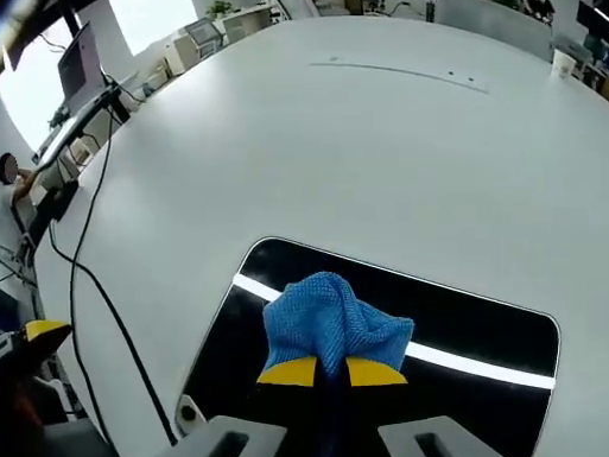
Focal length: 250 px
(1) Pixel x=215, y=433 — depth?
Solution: It's roughly 0.047 metres from the lens.
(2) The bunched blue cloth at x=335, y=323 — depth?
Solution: It's roughly 0.105 metres from the lens.
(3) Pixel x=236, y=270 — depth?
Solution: It's roughly 0.176 metres from the lens.
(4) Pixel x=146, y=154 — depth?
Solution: It's roughly 0.323 metres from the lens.
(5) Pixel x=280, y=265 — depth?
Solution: It's roughly 0.167 metres from the lens.
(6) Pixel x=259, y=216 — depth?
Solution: It's roughly 0.199 metres from the lens.
